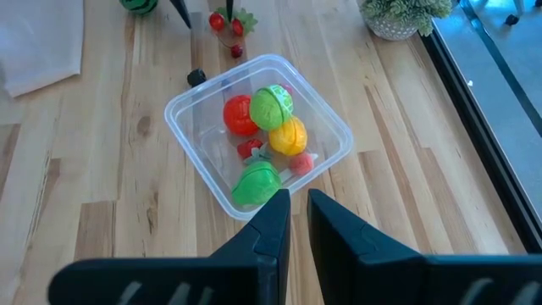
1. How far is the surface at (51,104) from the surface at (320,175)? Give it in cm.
37.7 centimetres
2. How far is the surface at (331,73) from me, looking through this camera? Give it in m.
0.442 metres
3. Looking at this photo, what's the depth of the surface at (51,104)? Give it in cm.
36.8 centimetres
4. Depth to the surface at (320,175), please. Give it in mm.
367 millimetres
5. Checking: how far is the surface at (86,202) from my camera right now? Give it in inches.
12.7 inches
